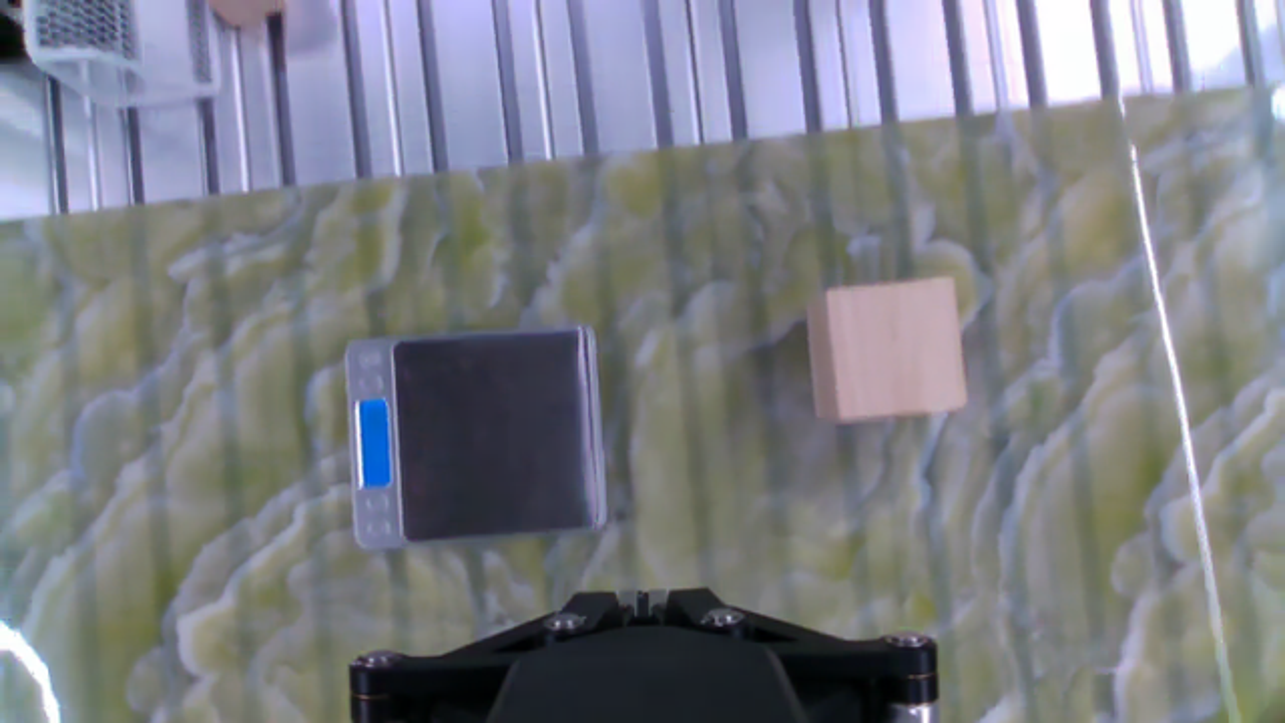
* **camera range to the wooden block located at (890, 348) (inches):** 16.3
